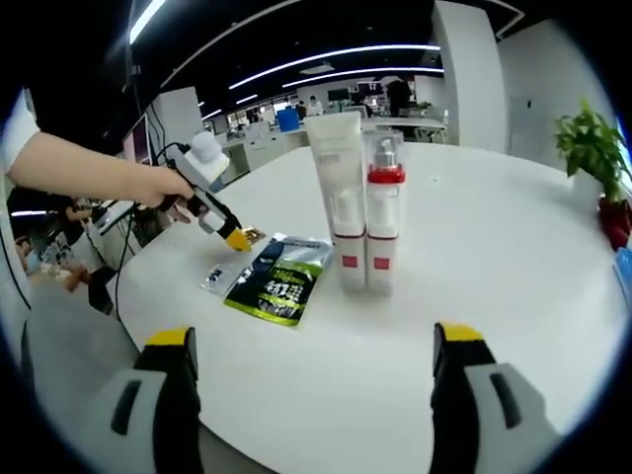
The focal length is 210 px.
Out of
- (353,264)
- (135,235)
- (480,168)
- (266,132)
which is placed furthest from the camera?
(266,132)

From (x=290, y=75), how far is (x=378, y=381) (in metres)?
6.00

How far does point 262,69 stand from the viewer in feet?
11.74

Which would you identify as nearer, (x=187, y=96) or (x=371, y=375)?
(x=371, y=375)

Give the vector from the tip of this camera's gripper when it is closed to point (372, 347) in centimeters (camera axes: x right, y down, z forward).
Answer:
(4.3, 4.9, 4.1)

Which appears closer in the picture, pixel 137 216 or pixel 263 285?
pixel 263 285

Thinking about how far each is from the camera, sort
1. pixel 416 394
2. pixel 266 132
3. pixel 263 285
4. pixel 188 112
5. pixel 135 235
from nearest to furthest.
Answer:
pixel 416 394
pixel 263 285
pixel 135 235
pixel 266 132
pixel 188 112

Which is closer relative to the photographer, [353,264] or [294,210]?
[353,264]

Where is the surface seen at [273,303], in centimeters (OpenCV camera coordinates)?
(-4.9, 8.1, 23.4)

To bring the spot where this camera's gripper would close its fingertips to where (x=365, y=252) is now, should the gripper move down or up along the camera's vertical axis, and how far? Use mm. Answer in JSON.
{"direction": "up", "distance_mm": 40}

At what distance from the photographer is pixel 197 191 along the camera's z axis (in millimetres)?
268

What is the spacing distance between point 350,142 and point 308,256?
16.8 centimetres

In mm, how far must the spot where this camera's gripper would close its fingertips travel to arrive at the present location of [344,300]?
100

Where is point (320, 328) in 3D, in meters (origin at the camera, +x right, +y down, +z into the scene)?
(0.006, 0.095, 0.199)

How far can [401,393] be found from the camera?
0.12 m

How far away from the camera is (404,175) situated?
176 millimetres

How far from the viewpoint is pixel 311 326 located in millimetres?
202

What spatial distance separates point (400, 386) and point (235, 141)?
3.55 meters

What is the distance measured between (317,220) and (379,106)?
4319mm

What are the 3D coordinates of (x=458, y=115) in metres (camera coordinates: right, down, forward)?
(1.667, -1.394, 1.651)

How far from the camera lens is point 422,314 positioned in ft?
0.60

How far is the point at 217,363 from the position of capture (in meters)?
0.17

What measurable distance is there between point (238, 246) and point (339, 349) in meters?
0.24

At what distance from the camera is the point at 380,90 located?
141.79 inches

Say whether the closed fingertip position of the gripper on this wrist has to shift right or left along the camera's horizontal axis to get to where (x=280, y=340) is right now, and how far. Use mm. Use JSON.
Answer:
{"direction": "left", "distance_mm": 46}

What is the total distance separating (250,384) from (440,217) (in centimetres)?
37.3

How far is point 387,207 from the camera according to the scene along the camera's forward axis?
16.4cm
